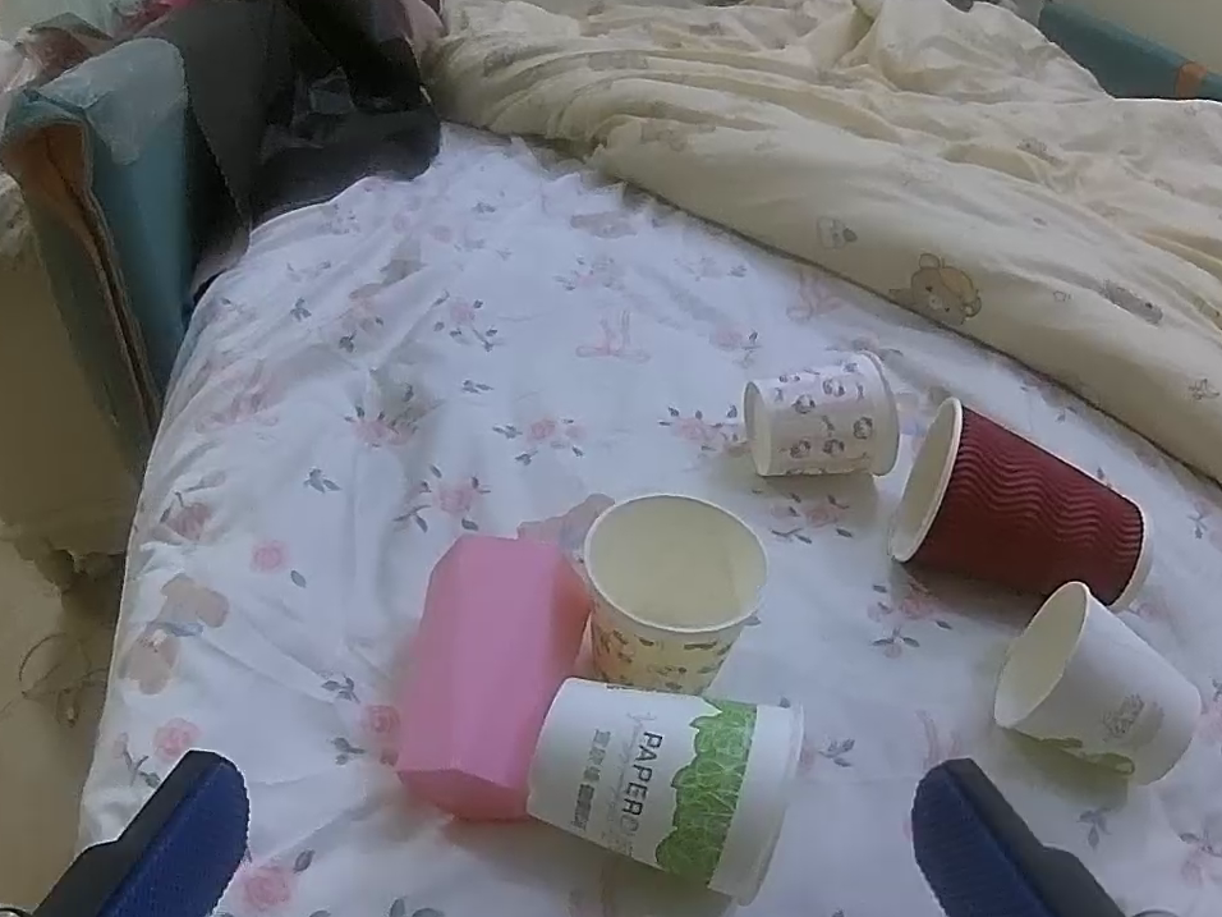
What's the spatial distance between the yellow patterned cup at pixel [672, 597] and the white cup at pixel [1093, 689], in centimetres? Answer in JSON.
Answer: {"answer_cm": 17.7}
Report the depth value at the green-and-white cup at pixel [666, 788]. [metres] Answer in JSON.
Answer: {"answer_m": 0.234}
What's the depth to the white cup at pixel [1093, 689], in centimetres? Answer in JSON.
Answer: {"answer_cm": 26.1}
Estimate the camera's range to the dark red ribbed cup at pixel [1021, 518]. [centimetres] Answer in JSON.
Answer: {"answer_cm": 32.9}
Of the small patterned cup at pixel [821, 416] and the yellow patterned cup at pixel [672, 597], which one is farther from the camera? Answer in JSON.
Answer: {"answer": "small patterned cup"}
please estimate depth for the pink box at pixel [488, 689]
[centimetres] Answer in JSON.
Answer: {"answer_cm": 26.7}
